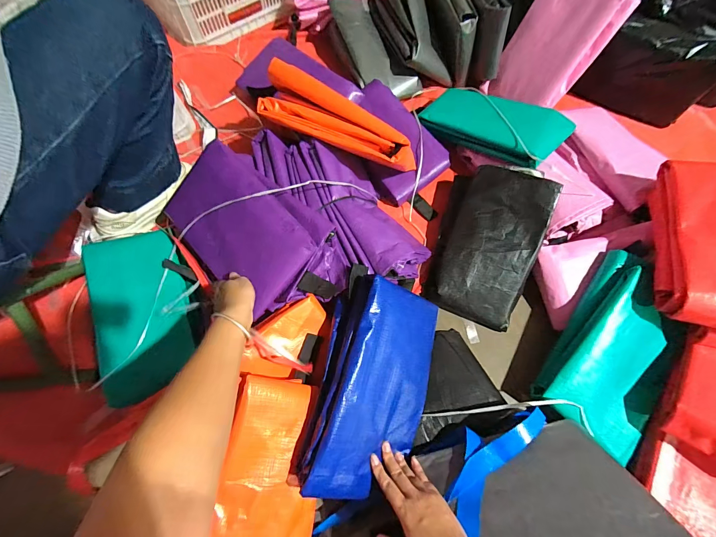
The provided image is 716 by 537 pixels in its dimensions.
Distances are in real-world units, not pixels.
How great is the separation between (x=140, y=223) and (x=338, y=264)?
45.6cm

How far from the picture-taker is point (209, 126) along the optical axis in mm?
809

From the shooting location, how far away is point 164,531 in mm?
209

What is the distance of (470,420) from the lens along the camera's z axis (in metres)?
0.52

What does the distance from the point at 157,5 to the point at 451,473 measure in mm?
1424

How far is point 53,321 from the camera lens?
634 mm

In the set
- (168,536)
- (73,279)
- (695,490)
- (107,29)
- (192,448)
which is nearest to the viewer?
(168,536)

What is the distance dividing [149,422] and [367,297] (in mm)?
309

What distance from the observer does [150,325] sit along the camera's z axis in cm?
54.7

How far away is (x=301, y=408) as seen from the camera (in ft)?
1.53

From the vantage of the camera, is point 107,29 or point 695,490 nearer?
point 107,29

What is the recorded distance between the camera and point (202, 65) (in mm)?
906

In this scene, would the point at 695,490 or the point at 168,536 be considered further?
the point at 695,490

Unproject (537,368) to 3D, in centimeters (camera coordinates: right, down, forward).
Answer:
(35.0, 19.4, 60.9)

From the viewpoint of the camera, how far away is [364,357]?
0.46m

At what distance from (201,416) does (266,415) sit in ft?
0.55

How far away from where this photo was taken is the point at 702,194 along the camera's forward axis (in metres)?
0.55

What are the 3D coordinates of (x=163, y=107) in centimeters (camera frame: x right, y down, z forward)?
(-31.2, -25.8, 50.2)

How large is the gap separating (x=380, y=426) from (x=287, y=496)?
0.526 feet

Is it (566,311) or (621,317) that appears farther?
(566,311)

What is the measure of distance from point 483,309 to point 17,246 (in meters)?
0.70

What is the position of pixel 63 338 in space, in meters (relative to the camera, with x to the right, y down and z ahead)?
(-0.566, 0.135, 0.601)

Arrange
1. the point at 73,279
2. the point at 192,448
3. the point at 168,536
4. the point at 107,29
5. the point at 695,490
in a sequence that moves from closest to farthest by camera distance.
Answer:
the point at 168,536 < the point at 192,448 < the point at 107,29 < the point at 695,490 < the point at 73,279
